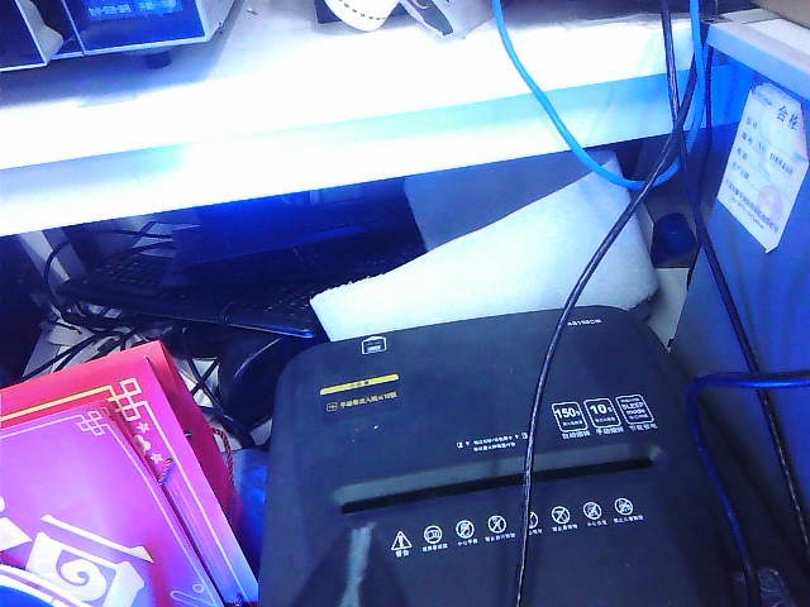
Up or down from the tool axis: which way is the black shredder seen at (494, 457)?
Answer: down
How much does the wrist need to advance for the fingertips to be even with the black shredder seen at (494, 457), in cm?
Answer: approx. 24.6 centimetres
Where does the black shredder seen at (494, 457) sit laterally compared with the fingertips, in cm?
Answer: 6.5 centimetres right
